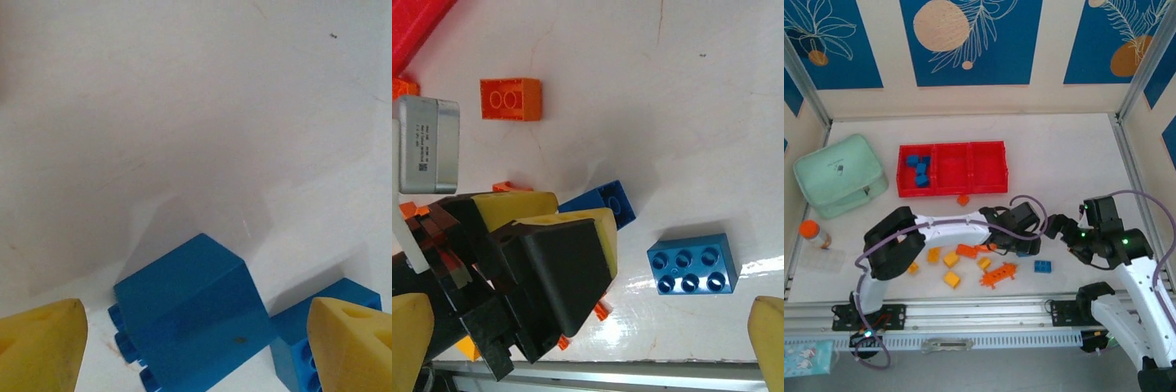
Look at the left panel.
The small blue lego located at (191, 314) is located 4 millimetres from the end effector's fingertips.
